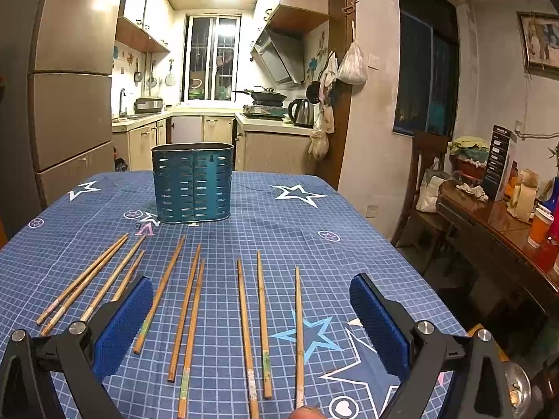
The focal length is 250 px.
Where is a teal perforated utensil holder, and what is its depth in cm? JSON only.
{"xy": [192, 175], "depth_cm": 42.8}
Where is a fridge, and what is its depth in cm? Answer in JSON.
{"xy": [53, 112], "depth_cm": 61.8}
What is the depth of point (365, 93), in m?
1.237
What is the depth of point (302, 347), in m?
0.218
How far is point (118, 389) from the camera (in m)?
0.152
